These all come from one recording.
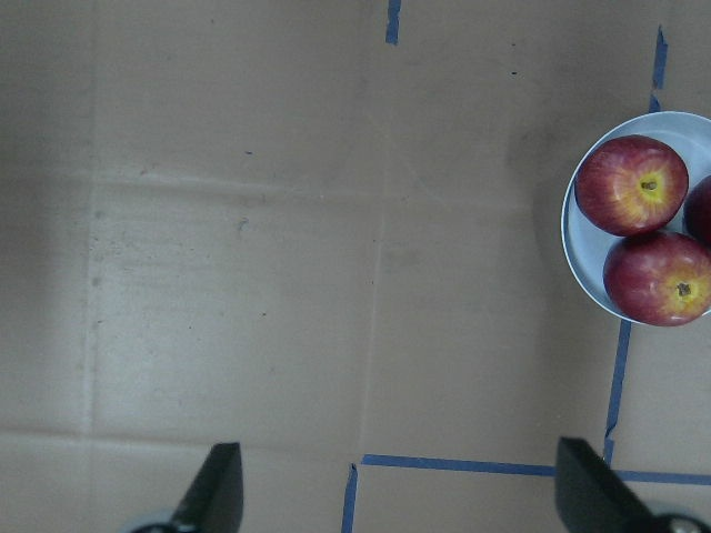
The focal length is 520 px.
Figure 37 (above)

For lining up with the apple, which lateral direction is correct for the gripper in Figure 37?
right

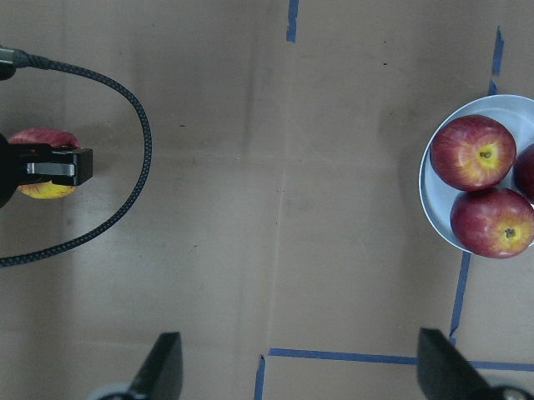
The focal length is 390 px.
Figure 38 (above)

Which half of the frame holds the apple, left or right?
right

